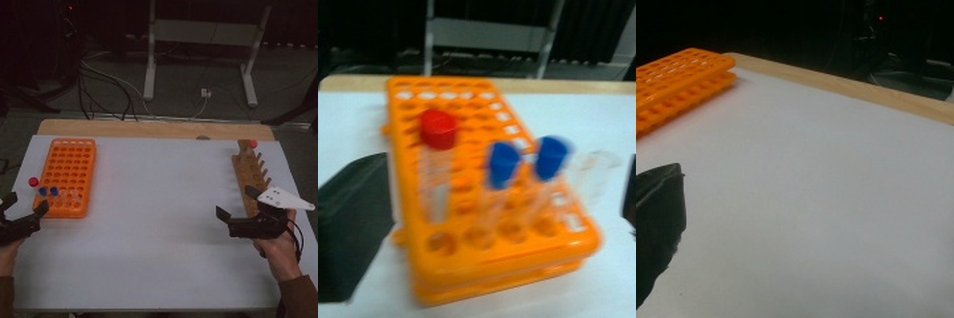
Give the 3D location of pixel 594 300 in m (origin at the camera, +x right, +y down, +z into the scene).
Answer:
(0.084, 0.101, 0.204)

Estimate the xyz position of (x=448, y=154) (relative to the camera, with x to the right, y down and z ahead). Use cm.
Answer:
(-1.4, -0.2, 14.1)

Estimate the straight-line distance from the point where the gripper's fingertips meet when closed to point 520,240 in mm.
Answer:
77

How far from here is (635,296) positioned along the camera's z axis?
21.1 centimetres

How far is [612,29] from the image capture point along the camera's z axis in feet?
7.784

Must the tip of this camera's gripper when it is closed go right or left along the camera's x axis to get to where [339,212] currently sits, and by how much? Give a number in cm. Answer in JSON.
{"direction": "left", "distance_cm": 4.3}

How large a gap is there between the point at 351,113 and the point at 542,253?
274 millimetres

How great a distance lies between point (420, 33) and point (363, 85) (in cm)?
173.9

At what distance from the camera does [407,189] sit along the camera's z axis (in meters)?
0.194

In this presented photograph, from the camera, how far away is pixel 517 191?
0.212m

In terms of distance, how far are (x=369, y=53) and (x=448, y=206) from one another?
1.748 metres

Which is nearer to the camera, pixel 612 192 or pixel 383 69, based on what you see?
pixel 612 192

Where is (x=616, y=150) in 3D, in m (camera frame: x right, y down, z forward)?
(0.180, -0.011, 0.367)

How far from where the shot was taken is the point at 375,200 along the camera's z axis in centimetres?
8.3

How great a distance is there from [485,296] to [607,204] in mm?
161

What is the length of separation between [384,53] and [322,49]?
13.29 inches

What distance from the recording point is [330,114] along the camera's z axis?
33.3 centimetres

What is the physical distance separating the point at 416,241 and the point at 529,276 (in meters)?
0.079

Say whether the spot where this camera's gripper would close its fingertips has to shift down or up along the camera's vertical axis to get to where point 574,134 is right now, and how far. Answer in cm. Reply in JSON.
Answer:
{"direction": "up", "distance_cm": 4.0}

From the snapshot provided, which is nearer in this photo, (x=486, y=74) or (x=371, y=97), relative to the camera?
(x=371, y=97)

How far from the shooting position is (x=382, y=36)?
157.2 cm

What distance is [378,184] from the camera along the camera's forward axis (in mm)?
85

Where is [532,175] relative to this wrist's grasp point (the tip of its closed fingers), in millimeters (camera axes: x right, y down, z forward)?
(17, 1, 33)

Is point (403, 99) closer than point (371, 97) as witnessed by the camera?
Yes

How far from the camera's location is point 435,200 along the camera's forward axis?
164 millimetres

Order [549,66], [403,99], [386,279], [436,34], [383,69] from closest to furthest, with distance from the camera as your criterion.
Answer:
[386,279] → [403,99] → [436,34] → [383,69] → [549,66]

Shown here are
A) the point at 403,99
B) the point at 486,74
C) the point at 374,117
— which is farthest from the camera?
the point at 486,74
